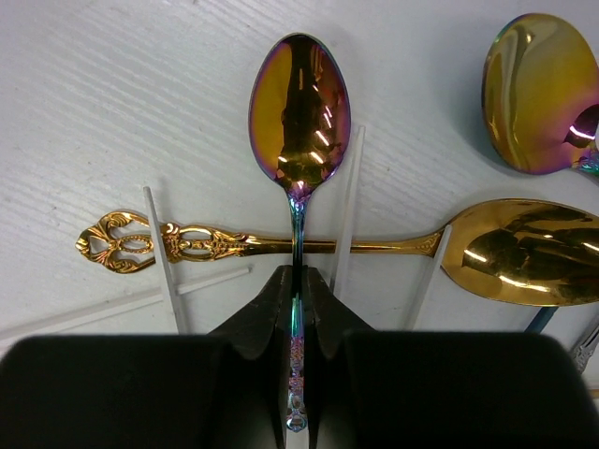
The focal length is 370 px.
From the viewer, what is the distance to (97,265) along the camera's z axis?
0.485 ft

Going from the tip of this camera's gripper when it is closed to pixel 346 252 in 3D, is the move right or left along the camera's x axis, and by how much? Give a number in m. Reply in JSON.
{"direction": "right", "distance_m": 0.020}

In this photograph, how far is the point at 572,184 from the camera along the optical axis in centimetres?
14.4

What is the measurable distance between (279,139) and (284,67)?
0.02 meters

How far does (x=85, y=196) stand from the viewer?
0.14 meters

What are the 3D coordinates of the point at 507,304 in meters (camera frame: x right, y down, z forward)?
(0.092, 0.035, 0.158)

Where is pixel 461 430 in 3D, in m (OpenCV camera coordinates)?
(0.013, 0.016, 0.028)

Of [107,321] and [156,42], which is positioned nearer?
[156,42]

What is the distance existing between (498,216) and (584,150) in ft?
0.13

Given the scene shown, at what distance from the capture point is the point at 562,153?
0.424 feet

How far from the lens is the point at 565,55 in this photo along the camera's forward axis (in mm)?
111

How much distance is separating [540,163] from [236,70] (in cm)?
11.2

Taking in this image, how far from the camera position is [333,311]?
95 millimetres

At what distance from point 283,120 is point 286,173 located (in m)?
0.02

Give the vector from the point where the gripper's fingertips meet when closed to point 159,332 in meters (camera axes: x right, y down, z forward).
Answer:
(-0.059, 0.026, 0.008)

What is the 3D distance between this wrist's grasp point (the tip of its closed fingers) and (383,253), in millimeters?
36

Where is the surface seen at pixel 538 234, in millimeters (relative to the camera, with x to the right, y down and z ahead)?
(85, 4, 128)

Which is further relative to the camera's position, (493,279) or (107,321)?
(107,321)

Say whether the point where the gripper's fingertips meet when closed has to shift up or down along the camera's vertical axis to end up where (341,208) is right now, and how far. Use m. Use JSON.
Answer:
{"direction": "up", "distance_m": 0.027}

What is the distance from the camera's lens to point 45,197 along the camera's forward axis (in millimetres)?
139

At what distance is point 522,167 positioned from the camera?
12.9 centimetres

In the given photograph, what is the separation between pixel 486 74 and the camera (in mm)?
108

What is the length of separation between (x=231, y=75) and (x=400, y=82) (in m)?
0.06

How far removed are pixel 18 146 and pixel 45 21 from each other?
0.147 feet
